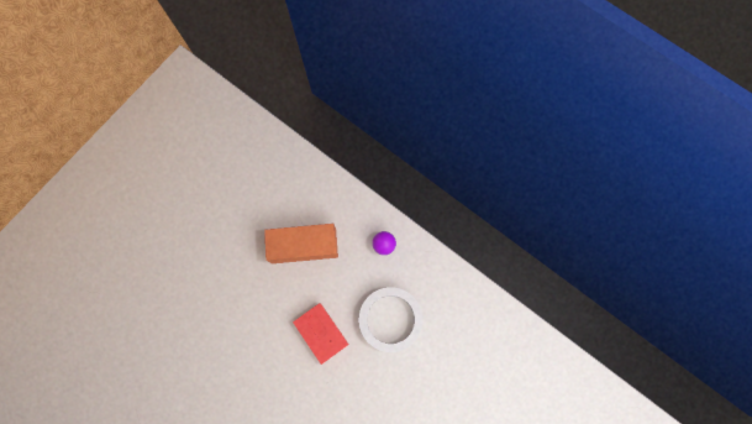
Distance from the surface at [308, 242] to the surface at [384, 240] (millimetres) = 122
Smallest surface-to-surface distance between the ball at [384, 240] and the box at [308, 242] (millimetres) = 58
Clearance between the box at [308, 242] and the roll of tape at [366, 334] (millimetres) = 83
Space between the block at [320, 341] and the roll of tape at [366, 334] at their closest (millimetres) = 27
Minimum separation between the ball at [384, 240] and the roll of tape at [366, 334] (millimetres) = 53
